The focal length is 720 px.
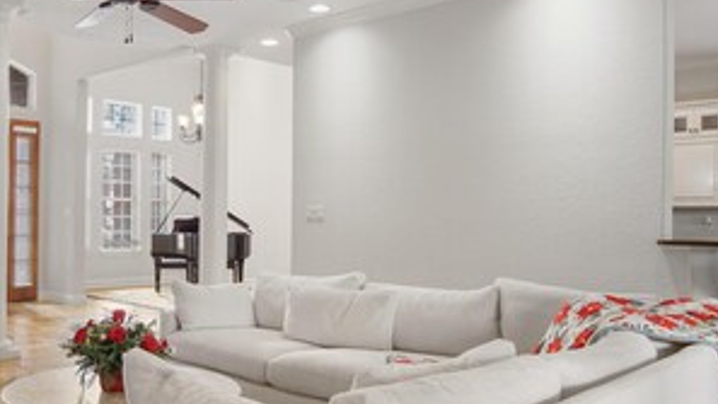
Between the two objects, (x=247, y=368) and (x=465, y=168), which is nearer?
(x=247, y=368)

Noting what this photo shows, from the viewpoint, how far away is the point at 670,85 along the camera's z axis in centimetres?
478

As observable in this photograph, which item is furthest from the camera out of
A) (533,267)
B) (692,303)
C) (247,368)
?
(533,267)

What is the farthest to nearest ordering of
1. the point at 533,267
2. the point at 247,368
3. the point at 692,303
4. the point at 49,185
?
the point at 49,185, the point at 533,267, the point at 247,368, the point at 692,303

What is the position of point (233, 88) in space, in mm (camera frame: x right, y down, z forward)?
(-2050, -1823, 11443)

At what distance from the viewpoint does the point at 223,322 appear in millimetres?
4692

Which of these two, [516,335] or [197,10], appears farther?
[197,10]

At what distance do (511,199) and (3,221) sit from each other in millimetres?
3969

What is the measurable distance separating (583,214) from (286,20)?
296cm

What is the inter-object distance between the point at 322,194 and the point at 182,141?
5.27 m

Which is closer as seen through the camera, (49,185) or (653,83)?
(653,83)

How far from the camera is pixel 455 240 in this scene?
220 inches

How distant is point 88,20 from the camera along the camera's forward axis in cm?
437

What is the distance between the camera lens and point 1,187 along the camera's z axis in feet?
18.2

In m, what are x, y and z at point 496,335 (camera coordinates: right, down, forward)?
(0.71, 0.72, 4.09)

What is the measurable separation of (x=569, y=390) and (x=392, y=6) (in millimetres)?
4298

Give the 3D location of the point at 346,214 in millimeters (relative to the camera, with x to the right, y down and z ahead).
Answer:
(-133, 103, 6175)

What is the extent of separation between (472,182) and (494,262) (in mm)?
597

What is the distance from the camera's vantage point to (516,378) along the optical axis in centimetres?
189

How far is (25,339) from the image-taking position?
6238mm

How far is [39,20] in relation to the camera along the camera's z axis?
6.08 meters

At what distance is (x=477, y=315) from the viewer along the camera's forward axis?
412cm

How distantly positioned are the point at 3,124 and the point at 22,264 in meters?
3.74
